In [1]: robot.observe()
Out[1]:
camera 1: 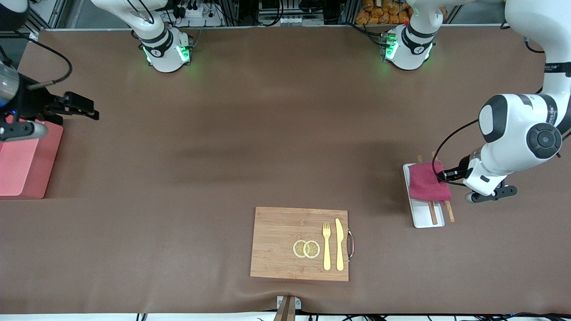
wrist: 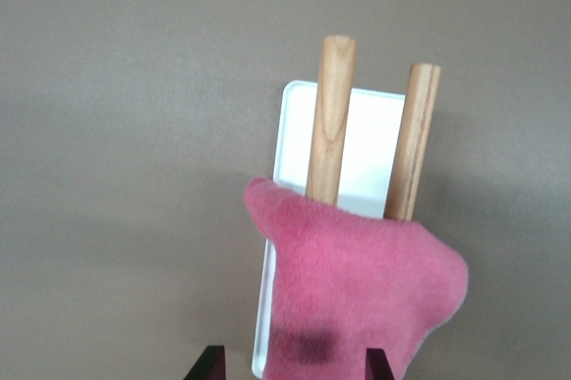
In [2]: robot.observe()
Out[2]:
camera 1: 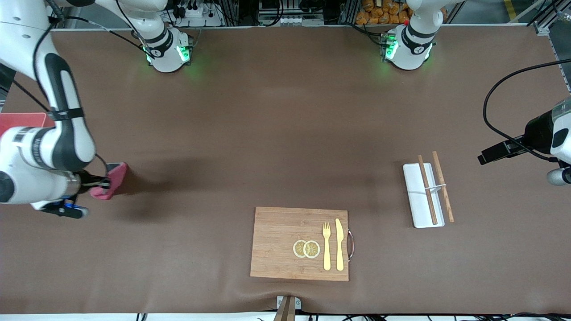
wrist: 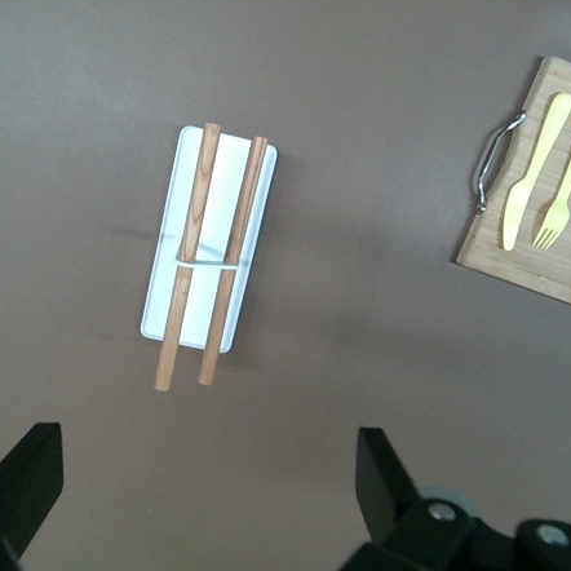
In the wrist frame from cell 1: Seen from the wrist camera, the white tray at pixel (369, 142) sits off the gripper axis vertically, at 12 cm up.
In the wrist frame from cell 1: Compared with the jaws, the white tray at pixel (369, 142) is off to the right.
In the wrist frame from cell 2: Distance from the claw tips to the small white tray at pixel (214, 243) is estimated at 40 cm.
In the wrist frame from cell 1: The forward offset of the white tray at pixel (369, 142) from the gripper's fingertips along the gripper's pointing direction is 14 cm.
